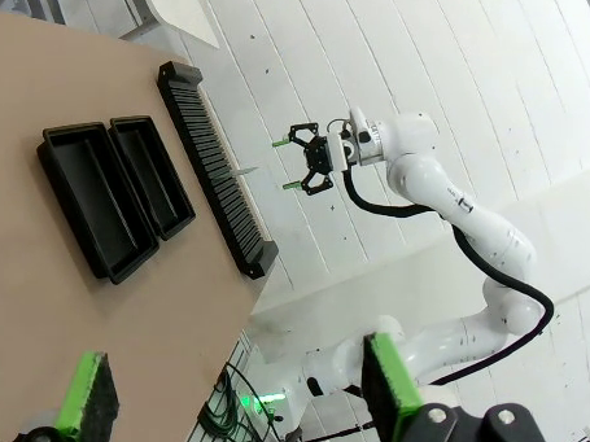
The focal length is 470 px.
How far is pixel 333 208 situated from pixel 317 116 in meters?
0.423

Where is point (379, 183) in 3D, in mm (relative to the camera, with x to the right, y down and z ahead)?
(383, -168, 2099)

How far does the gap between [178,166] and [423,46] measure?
1.458 meters

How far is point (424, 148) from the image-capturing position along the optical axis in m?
0.917

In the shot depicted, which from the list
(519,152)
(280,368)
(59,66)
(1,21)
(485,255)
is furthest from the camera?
(519,152)

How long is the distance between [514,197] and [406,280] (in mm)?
620

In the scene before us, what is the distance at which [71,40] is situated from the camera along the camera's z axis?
61.4cm

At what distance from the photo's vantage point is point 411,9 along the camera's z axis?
186.3 cm

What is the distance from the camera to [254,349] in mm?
1232

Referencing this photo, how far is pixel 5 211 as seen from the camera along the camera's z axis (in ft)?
1.283

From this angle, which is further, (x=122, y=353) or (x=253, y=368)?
(x=253, y=368)

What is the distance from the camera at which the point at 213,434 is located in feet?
2.852

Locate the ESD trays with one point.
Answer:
(78,180)

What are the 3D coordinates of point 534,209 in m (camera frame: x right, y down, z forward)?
(1.063, -0.045, 1.891)

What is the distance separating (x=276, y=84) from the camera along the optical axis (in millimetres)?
2046

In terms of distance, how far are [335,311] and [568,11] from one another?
5.855 ft

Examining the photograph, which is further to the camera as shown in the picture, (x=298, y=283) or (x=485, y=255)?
(x=298, y=283)

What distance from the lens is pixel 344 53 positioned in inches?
77.20
